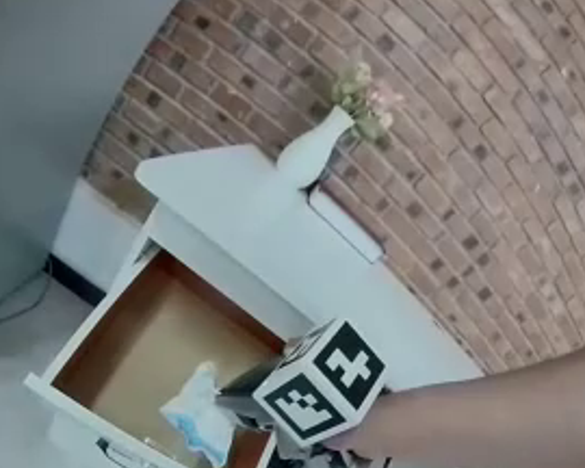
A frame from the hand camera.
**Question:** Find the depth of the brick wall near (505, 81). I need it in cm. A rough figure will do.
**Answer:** Its depth is about 88 cm.

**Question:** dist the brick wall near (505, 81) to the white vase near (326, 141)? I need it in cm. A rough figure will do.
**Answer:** roughly 56 cm

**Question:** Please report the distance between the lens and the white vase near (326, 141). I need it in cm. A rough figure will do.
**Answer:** I'd estimate 87 cm.

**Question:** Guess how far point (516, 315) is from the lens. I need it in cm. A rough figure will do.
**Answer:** Somewhere near 107 cm.

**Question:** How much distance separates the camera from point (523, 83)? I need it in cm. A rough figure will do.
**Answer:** Looks like 87 cm.

